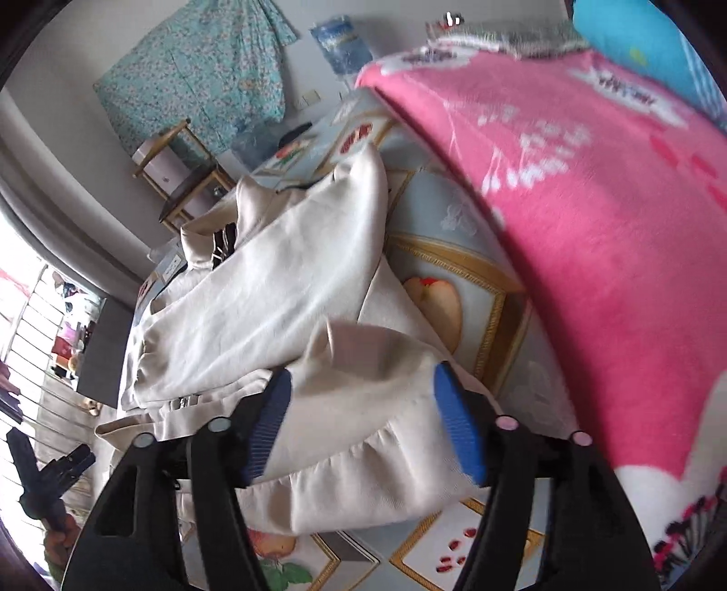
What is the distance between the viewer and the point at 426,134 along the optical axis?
30.5cm

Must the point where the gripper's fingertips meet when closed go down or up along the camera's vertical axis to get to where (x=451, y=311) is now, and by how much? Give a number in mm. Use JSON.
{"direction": "up", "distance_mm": 32}

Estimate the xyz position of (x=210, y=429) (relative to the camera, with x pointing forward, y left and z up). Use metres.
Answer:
(0.072, 0.047, -0.039)

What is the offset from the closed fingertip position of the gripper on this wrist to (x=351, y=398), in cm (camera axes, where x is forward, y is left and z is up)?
(2.5, 0.8, -1.8)

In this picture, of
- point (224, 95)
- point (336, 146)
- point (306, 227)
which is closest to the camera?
point (306, 227)

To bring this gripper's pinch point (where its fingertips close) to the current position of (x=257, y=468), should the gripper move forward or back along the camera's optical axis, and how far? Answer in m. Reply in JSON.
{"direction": "back", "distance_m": 0.056}

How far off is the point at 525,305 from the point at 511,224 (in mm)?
79

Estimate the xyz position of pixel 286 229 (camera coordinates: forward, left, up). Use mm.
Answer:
(280, 79, 77)

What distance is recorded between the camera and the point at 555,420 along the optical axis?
0.117 meters

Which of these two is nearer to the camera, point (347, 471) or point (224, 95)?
point (347, 471)

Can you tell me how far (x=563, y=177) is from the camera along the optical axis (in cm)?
17.0

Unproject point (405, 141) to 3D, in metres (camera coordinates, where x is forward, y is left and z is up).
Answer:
(0.290, -0.050, 0.191)

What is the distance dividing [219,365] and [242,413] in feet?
0.588

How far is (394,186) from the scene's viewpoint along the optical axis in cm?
25.5

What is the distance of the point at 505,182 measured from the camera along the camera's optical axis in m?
0.208

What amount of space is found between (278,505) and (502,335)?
180 millimetres

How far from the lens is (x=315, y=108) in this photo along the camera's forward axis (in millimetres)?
1604

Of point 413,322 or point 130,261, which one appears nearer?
point 413,322

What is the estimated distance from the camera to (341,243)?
232 millimetres

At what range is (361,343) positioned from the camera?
138mm

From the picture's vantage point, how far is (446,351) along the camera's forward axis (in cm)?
16.0

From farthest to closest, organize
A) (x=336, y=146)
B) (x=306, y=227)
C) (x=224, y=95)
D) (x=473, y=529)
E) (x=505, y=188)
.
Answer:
(x=224, y=95) > (x=336, y=146) > (x=306, y=227) > (x=505, y=188) > (x=473, y=529)

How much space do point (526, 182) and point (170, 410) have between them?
414 millimetres

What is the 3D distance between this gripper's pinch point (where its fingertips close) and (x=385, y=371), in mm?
20

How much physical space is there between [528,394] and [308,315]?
161 millimetres

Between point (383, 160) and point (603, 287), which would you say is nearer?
point (603, 287)

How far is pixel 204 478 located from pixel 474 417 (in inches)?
3.23
